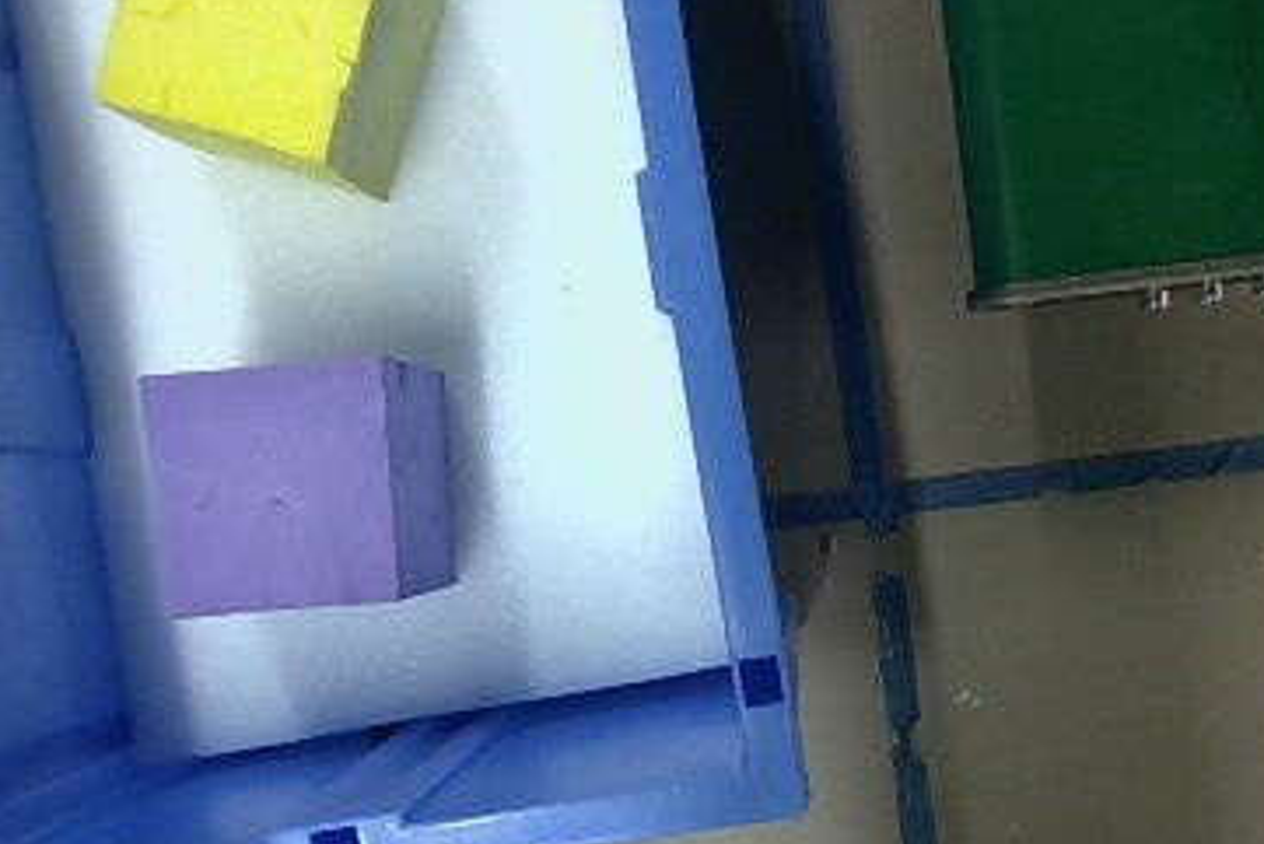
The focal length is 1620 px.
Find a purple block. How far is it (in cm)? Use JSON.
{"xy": [299, 478], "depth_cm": 38.3}
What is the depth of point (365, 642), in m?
0.441
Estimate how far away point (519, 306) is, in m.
0.439
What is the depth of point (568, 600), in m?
0.440
